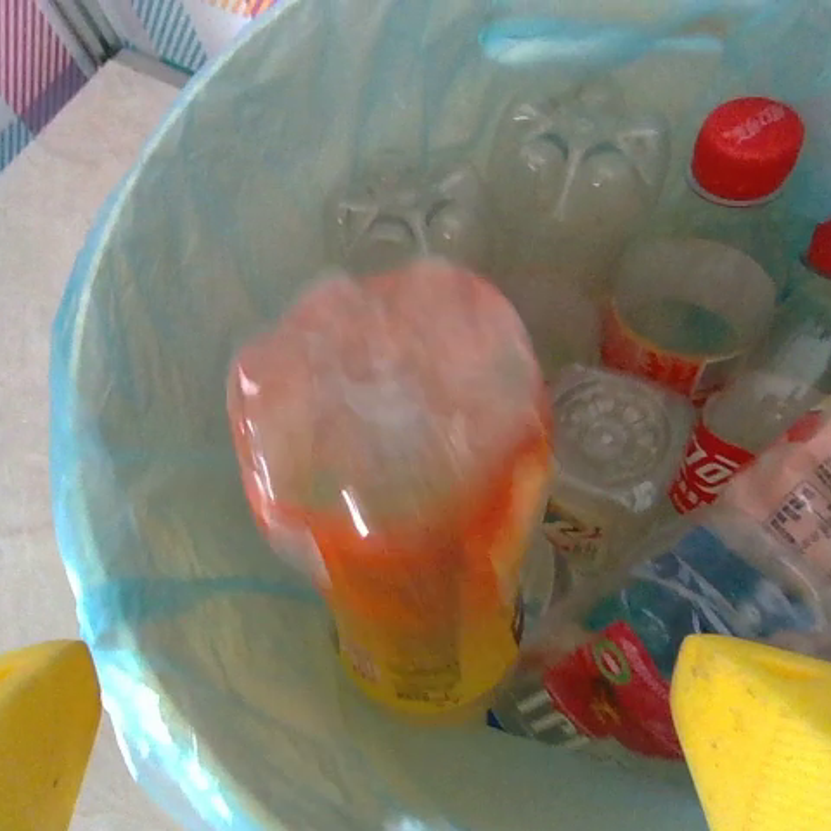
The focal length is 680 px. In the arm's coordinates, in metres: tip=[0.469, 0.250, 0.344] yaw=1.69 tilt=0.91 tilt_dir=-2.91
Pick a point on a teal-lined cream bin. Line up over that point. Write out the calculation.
Teal-lined cream bin: at (139, 433)
Spot straight below the gripper: (469, 720)
Offset right in the picture ≈ -0.065 m
Offset up in the picture ≈ 0.058 m
Picture right, in the arm's axes = (cos(yaw), sin(yaw)) = (cos(1.69), sin(1.69)) = (-0.119, 0.993)
Picture up, in the arm's axes = (-sin(yaw), cos(yaw)) = (-0.993, -0.119)
Move = offset right * picture right + offset up * picture up = -0.065 * (-0.119, 0.993) + 0.058 * (-0.993, -0.119) = (-0.050, -0.071) m
Target = tip + move = (0.469, 0.250) + (-0.050, -0.071) = (0.419, 0.179) m
Length of the move = sqrt((-0.050)^2 + (-0.071)^2) = 0.087 m
Already lined up (within 0.02 m)? 0.087 >= 0.02, so no
